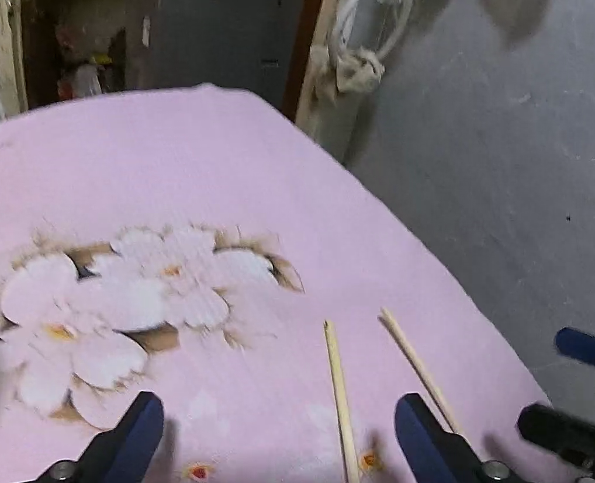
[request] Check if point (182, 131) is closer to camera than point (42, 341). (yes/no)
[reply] No.
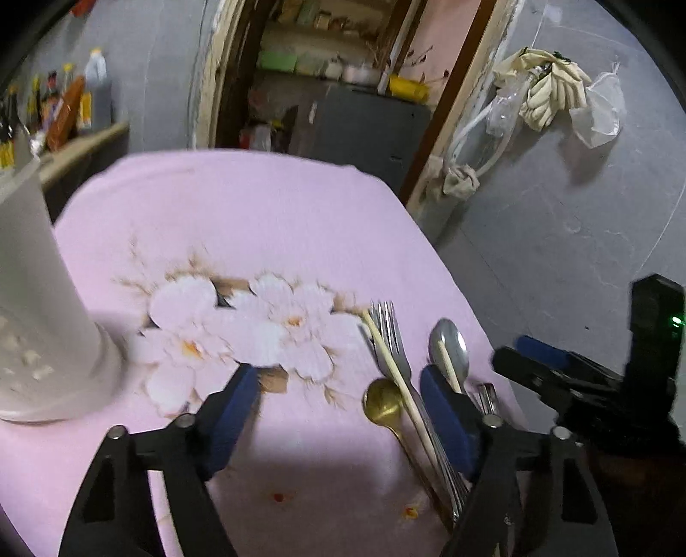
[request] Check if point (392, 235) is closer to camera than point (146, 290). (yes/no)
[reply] No.
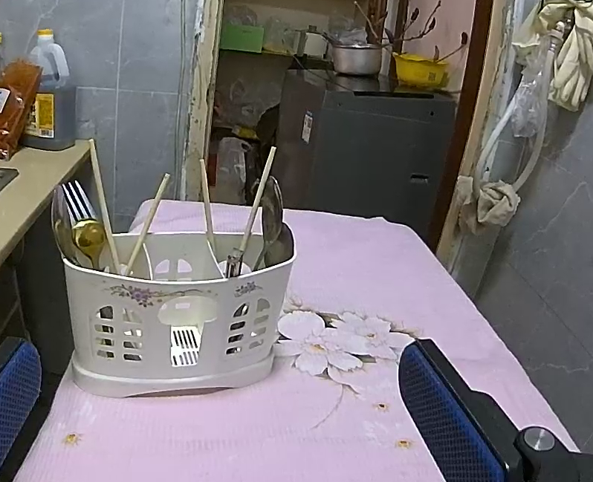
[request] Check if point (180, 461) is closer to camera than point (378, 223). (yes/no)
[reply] Yes.
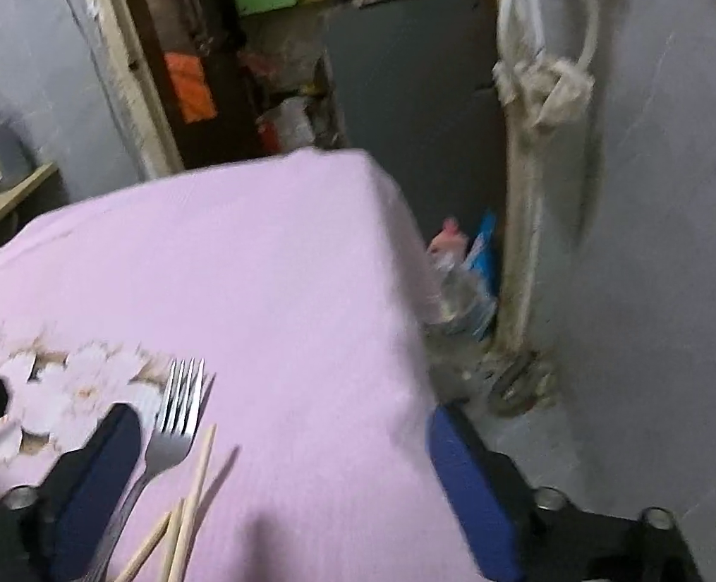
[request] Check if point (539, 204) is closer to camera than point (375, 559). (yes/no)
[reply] No.
